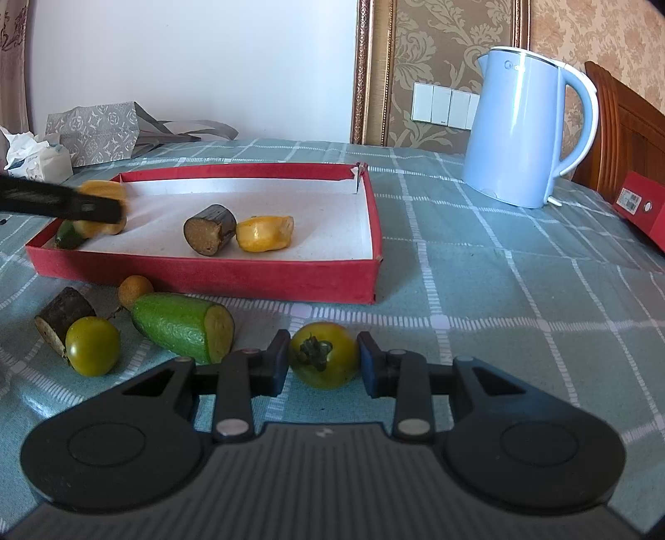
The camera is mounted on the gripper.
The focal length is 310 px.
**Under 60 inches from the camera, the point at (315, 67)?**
yes

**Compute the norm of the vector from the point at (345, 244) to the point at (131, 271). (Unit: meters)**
Looks like 0.170 meters.

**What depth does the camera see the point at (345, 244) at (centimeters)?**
25.9 centimeters.

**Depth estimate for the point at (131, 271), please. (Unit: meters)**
I'd say 0.191 meters.

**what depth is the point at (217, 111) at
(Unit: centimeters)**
Approximately 73.8 centimeters.

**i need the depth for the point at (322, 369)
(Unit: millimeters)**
Approximately 119 millimeters.

